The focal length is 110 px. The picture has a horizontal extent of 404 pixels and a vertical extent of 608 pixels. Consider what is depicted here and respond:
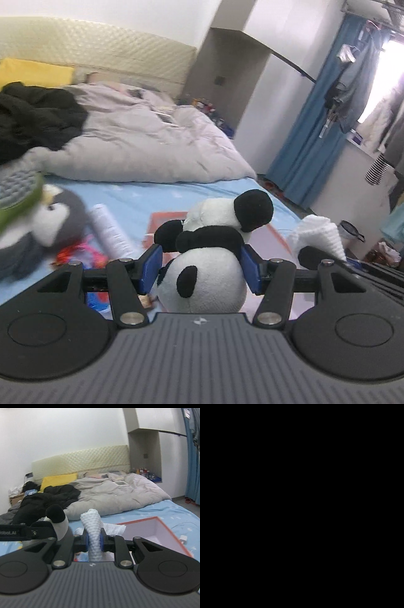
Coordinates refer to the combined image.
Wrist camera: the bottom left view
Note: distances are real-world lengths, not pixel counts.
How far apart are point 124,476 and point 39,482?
1521 millimetres

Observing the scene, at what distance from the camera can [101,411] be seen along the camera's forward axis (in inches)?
61.46

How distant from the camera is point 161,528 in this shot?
0.466 m

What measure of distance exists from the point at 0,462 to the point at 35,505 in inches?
64.57

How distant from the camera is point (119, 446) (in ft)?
5.960

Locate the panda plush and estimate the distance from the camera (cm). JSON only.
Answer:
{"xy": [59, 522], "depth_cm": 18.8}

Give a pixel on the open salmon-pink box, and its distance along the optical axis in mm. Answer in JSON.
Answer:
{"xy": [153, 531], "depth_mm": 535}

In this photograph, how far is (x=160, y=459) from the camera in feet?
5.153

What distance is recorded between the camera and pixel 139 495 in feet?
3.004

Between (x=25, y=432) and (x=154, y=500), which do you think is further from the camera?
(x=25, y=432)

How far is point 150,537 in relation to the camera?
54.0cm

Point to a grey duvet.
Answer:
(114, 495)

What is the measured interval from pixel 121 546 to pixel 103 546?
0.078ft

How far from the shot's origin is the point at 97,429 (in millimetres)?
1716

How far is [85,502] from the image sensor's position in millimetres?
820

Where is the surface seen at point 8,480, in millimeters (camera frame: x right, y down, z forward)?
(-1691, -504, 1564)

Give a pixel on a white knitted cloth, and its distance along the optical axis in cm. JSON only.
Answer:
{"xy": [92, 525], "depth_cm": 13.1}

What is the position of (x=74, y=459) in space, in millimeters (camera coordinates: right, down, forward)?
(-441, -840, 1834)

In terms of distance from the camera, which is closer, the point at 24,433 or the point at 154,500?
the point at 154,500

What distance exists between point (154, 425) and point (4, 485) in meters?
2.706

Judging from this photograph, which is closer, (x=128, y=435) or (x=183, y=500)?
(x=128, y=435)

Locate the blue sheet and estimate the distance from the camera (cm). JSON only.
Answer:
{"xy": [183, 518], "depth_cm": 60.8}
